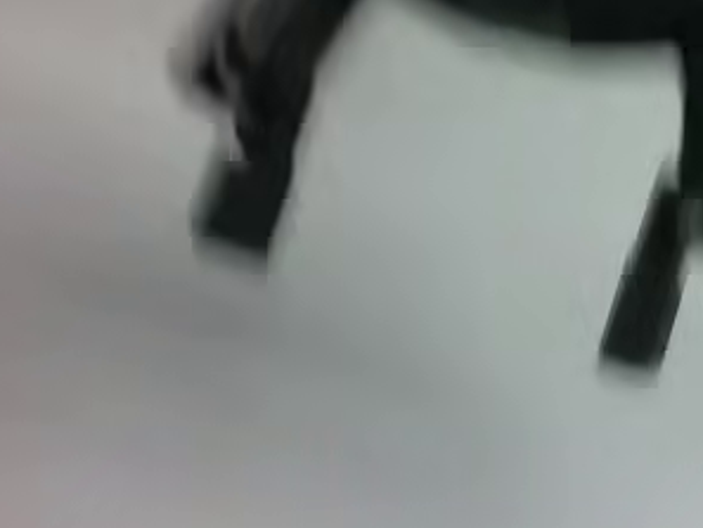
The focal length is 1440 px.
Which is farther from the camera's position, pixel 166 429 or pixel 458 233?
pixel 458 233

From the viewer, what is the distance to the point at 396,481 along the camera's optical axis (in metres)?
0.385

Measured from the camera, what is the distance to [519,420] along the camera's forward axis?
1.323ft

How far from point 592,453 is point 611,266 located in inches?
2.71

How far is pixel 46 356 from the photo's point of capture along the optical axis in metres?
0.390

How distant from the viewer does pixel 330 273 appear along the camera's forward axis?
423 mm

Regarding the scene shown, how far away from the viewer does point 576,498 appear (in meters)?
0.391

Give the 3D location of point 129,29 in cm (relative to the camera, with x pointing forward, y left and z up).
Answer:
(46.8, 7.0, 7.5)

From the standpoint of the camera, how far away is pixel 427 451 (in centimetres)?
39.2

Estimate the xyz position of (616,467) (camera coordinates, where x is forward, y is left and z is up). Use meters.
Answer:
(0.399, -0.074, -0.057)

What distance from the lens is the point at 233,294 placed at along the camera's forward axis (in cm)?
41.2

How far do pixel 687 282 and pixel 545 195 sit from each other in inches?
2.08

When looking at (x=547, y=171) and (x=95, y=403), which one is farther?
(x=547, y=171)

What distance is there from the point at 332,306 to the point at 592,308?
8.0 centimetres

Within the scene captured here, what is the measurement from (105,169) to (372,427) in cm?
11.3

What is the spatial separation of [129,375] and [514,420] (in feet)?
0.348

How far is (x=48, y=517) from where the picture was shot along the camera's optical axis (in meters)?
0.363

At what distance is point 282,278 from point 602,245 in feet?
0.338

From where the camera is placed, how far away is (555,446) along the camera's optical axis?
400 millimetres

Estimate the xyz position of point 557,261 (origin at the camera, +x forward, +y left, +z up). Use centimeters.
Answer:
(44.0, -6.3, 0.1)

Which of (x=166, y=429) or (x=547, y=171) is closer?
(x=166, y=429)
